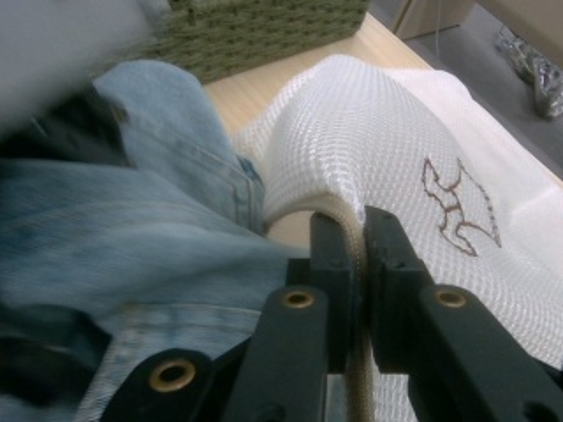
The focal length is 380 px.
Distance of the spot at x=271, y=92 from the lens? Around 13.9 inches
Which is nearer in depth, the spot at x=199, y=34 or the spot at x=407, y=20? The spot at x=199, y=34
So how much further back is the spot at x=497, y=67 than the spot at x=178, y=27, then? Around 69.4 inches
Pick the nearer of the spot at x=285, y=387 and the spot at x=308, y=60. The spot at x=285, y=387
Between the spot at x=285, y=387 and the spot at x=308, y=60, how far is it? Around 15.2 inches
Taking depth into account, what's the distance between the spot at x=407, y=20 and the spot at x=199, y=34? Around 72.0 inches
